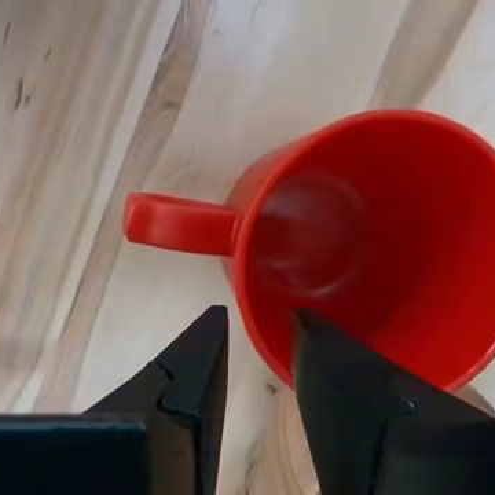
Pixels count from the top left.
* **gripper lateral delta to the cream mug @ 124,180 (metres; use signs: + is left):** not in this picture
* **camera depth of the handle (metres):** 0.125
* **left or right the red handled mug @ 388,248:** right
